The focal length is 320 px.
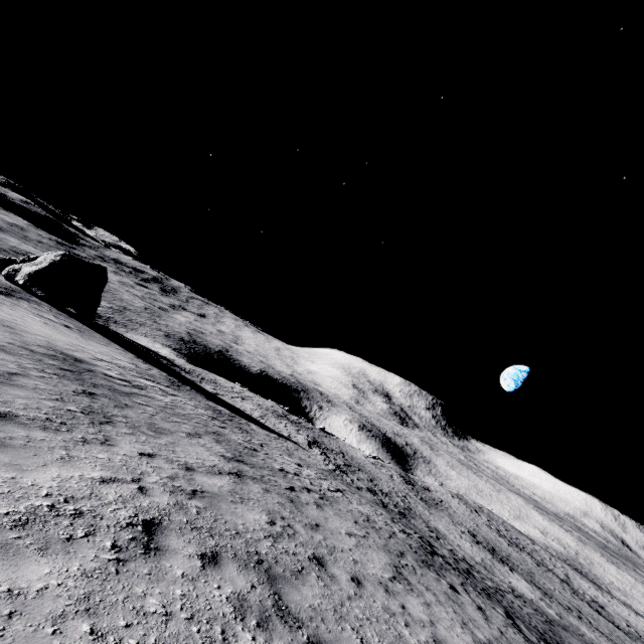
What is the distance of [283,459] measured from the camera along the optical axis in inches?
766

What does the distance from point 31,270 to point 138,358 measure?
14388 mm

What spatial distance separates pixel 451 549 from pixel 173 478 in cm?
2859

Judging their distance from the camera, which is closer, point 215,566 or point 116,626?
point 116,626

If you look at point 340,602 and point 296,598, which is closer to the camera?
point 296,598

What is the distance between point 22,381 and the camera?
8.86m

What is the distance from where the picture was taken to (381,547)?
11648mm

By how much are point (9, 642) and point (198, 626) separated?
1.77 m

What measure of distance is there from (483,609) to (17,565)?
1451 centimetres

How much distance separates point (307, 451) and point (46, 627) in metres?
34.0

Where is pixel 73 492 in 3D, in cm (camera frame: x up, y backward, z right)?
(-253, -478, -368)

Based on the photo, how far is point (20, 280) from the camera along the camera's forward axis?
31125mm

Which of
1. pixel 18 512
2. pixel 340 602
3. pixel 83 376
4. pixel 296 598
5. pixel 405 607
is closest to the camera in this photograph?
pixel 18 512

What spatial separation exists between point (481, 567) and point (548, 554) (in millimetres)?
42143

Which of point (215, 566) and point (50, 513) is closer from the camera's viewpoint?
point (50, 513)

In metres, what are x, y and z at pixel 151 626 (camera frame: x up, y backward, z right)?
(-3.00, -3.18, -1.68)

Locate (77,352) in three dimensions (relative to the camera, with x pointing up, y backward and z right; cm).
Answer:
(-166, -1738, -1317)

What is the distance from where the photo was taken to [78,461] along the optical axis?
5898 millimetres

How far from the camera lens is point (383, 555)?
35.1ft

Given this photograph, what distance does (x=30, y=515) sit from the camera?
3832 millimetres

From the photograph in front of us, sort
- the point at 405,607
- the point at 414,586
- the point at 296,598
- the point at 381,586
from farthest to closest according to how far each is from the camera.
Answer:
the point at 414,586 → the point at 381,586 → the point at 405,607 → the point at 296,598

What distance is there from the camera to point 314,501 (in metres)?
12.9

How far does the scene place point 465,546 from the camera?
3200 cm
